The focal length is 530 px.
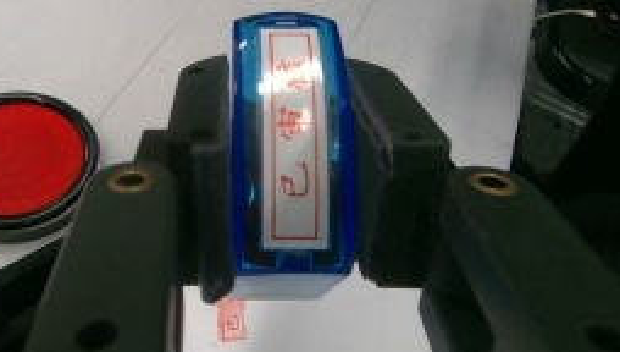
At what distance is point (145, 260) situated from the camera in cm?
6.1

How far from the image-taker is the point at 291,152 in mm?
96

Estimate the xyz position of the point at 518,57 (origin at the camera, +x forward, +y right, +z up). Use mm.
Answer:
(359, 134, 77)

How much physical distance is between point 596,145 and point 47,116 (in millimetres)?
389

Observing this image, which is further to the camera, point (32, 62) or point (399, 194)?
point (32, 62)

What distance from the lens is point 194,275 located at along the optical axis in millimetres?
92

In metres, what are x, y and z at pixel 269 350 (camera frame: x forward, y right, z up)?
(0.211, -0.016, -0.069)

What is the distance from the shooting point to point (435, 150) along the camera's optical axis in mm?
84

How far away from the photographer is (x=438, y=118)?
30.8 centimetres

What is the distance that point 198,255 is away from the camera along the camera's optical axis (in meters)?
0.090

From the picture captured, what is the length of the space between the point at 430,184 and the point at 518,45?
12.44 inches

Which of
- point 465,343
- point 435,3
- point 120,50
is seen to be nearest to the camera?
point 465,343

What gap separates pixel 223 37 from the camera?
0.959 feet

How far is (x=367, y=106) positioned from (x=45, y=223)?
0.157 meters

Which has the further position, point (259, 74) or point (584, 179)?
point (584, 179)

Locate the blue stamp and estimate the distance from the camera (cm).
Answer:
(291, 155), 9.6 cm

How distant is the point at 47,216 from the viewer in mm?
199
